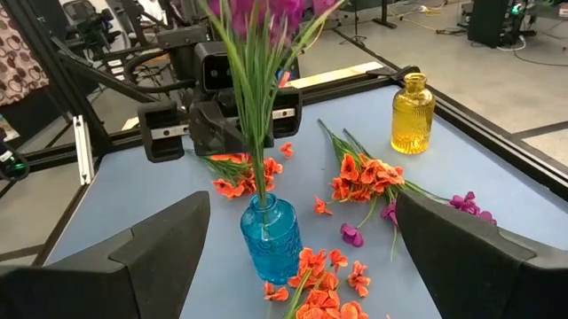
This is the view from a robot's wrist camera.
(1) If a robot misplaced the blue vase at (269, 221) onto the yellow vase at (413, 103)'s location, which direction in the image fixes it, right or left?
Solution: left
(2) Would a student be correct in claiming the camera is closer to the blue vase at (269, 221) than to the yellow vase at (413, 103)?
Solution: yes
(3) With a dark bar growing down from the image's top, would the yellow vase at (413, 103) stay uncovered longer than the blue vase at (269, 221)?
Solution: no
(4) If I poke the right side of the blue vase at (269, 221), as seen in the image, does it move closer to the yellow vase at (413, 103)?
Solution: no
